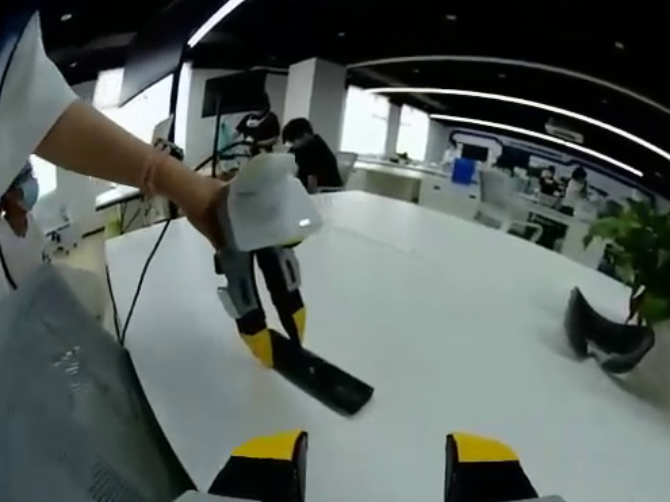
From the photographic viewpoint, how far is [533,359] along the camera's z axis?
300 mm

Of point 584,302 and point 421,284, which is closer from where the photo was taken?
point 584,302

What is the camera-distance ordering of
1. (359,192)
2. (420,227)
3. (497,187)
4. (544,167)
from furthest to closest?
(544,167)
(497,187)
(359,192)
(420,227)

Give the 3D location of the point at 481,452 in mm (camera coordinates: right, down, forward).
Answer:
(49, 69, 71)

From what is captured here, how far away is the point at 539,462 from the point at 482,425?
0.242 feet

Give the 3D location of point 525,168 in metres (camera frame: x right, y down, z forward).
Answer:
(3.327, -1.639, 4.174)

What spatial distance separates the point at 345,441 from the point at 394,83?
17.543 ft

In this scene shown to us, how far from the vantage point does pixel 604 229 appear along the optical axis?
356 mm

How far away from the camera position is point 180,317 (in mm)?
357

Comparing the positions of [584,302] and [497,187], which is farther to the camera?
[497,187]

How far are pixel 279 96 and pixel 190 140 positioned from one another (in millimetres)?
1531

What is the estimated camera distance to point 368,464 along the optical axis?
181 millimetres

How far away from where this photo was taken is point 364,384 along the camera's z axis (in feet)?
0.819

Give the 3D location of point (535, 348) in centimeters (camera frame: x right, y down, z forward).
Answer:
(28.8, 13.3, 32.1)

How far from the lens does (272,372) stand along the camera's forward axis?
279 millimetres

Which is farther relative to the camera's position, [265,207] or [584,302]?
[584,302]

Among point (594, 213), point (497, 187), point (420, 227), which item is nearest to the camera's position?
point (420, 227)

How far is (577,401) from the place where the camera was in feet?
0.715

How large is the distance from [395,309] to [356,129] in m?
4.836

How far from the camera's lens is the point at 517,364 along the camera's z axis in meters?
0.291

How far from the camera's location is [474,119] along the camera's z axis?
4610 millimetres

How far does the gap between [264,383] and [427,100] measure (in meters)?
5.924

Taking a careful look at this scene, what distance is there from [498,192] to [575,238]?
0.885m
